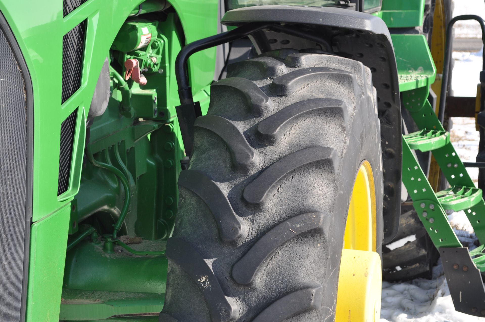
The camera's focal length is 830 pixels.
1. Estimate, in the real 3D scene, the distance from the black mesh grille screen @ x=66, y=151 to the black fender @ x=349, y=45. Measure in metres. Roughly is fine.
Approx. 1.6 meters
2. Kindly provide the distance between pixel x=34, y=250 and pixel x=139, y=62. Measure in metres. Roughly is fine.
Approx. 1.4 meters
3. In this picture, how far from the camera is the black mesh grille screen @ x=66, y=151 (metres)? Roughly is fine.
Approx. 3.4 meters
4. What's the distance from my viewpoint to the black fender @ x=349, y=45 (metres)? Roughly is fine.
Approx. 4.2 meters
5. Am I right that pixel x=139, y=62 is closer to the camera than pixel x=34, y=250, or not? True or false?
False
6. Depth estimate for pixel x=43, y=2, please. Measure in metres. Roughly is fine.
Approx. 3.1 meters
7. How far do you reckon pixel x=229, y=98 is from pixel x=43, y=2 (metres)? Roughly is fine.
Approx. 0.9 meters
